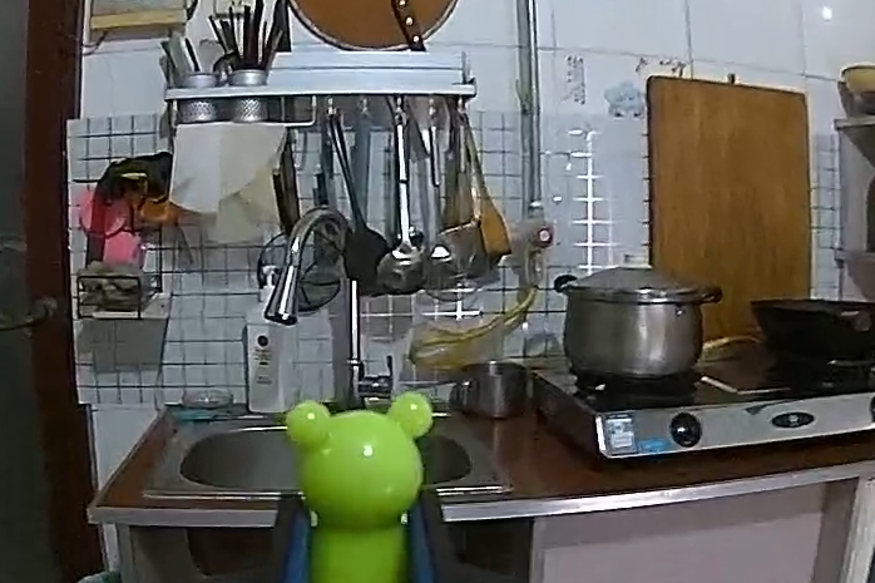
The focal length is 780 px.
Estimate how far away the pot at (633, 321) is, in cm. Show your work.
Real size ≈ 17.7 cm
Opposite edges: (634, 377), (638, 268)
Apparent size = sqrt((638 - 634)^2 + (377 - 268)^2) = 109 px
Distance = focal length * real size / apparent size = 780 * 17.7 / 109 = 126.7 cm
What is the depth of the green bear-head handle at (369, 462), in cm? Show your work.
Real size ≈ 1.8 cm
Opposite edges: (299, 468), (420, 458)
Apparent size = sqrt((420 - 299)^2 + (468 - 458)^2) = 121 px
Distance = focal length * real size / apparent size = 780 * 1.8 / 121 = 11.6 cm
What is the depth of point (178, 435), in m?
1.345
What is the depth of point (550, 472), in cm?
112.3
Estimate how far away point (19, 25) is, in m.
1.474
